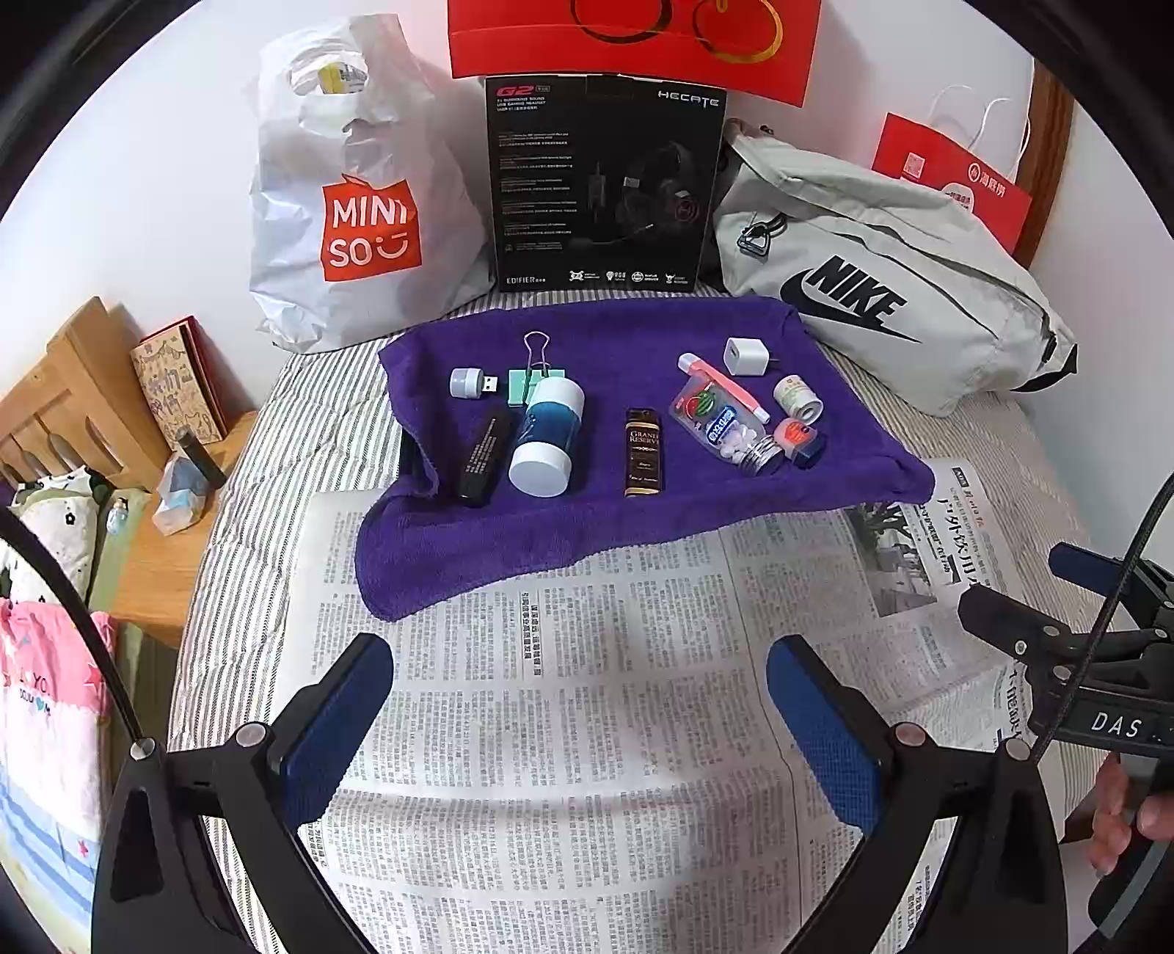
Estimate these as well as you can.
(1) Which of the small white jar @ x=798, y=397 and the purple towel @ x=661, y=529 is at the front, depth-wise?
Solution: purple towel
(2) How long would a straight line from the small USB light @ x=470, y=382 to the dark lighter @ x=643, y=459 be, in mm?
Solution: 135
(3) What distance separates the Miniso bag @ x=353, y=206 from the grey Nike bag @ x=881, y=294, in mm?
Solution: 448
